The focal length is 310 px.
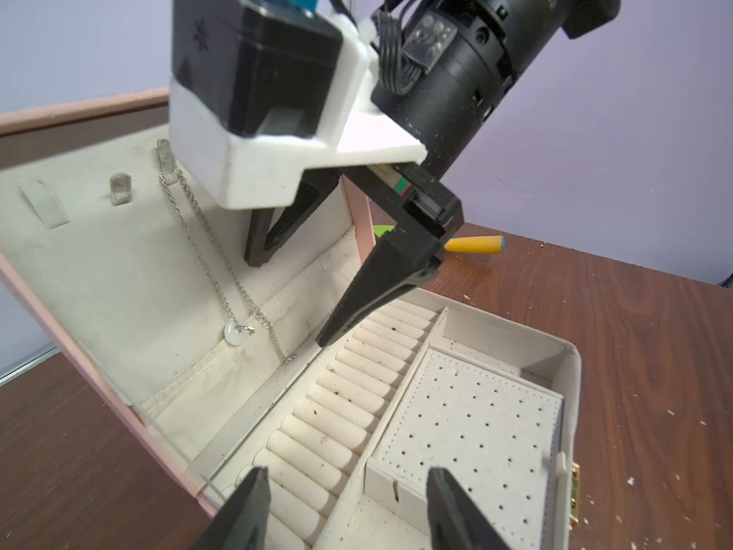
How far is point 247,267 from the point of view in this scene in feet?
0.653

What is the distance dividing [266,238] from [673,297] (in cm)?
55.5

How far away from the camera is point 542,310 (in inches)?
16.46

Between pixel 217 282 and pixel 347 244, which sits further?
pixel 347 244

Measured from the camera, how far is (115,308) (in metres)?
0.136

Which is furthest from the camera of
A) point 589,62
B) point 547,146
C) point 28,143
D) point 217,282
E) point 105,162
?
point 547,146

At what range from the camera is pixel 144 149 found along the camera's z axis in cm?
14.1

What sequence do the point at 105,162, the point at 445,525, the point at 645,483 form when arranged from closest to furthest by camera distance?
the point at 445,525, the point at 105,162, the point at 645,483

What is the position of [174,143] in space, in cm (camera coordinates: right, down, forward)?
(-6.0, -3.8, 9.4)

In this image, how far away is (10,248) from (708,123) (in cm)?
71.7

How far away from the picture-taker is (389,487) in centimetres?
19.0

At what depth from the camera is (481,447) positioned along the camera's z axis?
20.5cm

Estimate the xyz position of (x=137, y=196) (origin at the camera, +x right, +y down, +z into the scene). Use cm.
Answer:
(-11.0, -3.5, 14.1)

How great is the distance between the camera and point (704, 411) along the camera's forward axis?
31.9 cm

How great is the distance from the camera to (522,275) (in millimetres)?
476

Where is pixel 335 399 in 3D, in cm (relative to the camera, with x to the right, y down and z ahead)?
(-2.4, 8.8, 22.4)

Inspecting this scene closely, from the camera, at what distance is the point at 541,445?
20.4 centimetres

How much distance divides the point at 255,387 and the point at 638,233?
0.647m

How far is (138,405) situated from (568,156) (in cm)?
65.2

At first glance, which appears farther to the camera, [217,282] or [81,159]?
[217,282]

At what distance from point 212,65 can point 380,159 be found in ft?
0.208

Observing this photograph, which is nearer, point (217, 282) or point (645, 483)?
point (217, 282)

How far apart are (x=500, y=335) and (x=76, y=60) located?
50.3 cm
